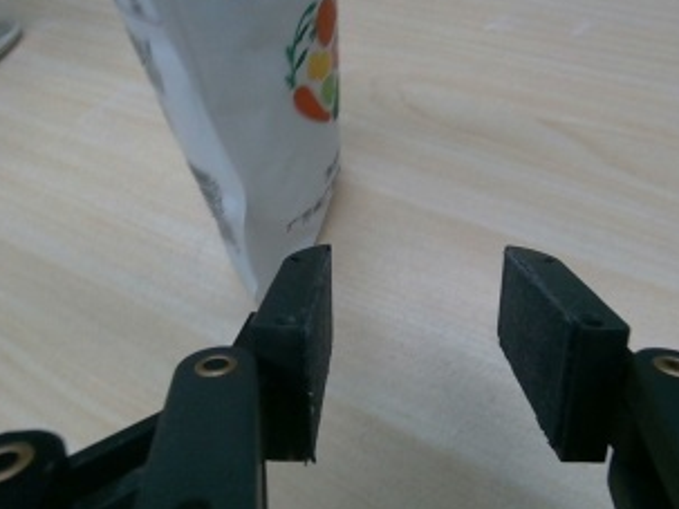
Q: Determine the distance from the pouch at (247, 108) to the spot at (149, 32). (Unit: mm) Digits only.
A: 26
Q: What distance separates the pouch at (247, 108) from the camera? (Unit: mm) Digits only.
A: 122
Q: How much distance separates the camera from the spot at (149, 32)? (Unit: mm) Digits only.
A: 109
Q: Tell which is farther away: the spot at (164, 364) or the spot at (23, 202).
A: spot at (23, 202)
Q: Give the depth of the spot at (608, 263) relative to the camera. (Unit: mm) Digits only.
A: 164
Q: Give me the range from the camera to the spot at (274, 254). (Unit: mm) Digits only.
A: 160
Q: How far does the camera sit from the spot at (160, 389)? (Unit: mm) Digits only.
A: 154
